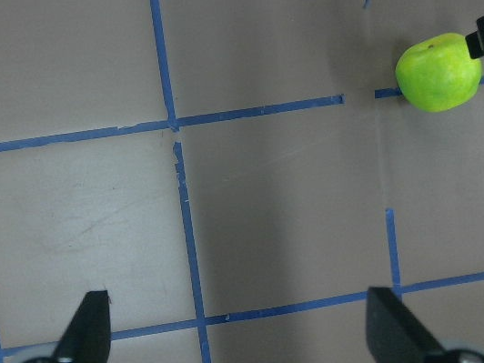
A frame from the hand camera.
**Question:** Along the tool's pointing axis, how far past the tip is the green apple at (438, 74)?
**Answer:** 279 mm

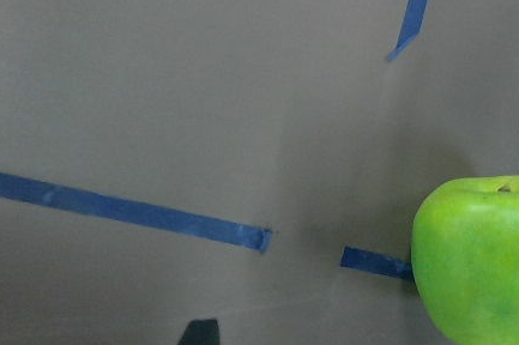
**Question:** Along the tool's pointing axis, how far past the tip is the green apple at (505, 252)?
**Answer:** 63 mm

